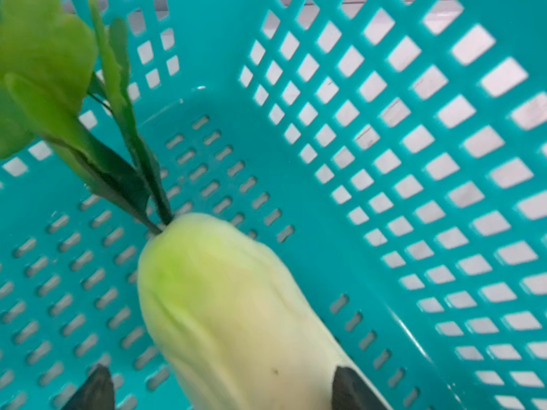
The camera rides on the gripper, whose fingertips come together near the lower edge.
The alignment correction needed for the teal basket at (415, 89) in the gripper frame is 5.8 cm right and 6.7 cm up.
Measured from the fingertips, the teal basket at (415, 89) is 9.8 cm away.
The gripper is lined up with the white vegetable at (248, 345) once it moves 0.6 cm right and 1.1 cm up.
